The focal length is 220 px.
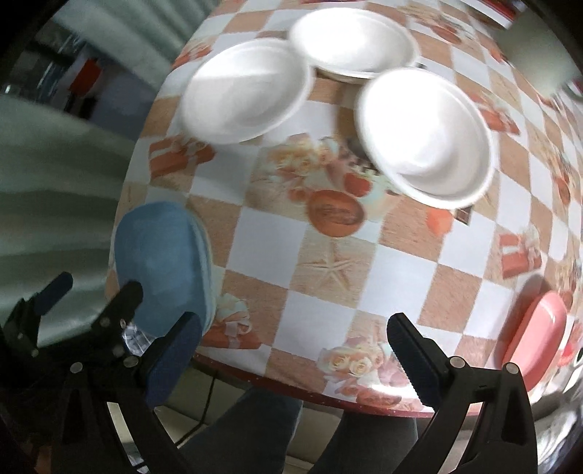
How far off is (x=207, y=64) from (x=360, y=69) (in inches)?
7.81

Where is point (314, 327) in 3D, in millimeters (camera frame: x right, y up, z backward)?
(22, -83, -216)

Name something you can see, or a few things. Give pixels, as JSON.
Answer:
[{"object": "pink plate", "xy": [539, 332]}]

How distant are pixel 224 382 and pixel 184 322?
71.9cm

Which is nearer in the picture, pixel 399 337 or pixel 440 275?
pixel 399 337

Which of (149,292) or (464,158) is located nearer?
(464,158)

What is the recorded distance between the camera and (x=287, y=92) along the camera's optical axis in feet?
0.667

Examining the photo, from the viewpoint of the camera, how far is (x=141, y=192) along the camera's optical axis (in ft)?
0.748

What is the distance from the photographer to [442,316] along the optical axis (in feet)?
0.653

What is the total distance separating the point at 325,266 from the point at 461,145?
21.6 cm

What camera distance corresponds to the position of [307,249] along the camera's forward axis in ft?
0.698

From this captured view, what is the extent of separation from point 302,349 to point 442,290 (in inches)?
6.45

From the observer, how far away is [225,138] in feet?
0.696

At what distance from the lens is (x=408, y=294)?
8.00 inches

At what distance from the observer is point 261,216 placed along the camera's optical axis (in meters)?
0.215

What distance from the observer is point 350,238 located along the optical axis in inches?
8.16

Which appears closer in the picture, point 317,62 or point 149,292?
point 317,62

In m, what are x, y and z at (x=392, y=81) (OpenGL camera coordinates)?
(0.114, 0.187, -0.185)
